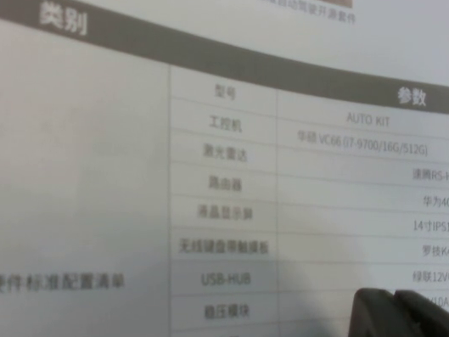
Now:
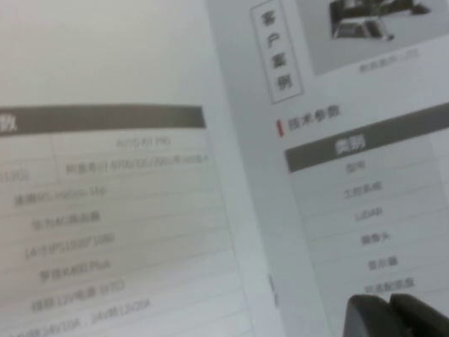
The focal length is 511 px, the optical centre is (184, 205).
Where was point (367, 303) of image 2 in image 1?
on the gripper
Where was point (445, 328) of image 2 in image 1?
on the gripper
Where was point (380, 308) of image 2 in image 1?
on the gripper
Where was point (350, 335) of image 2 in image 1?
on the gripper
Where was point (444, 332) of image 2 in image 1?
on the gripper
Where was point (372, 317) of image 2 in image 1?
on the gripper
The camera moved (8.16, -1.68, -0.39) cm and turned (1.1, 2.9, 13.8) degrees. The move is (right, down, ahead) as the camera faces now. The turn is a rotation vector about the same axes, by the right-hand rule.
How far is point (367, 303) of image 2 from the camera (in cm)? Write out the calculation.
Same point in image 1: it moves with the camera, so can't triangulate
Estimated depth ≈ 10.6 cm
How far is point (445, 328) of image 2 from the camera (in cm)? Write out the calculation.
Same point in image 1: it moves with the camera, so can't triangulate
Estimated depth ≈ 9.3 cm
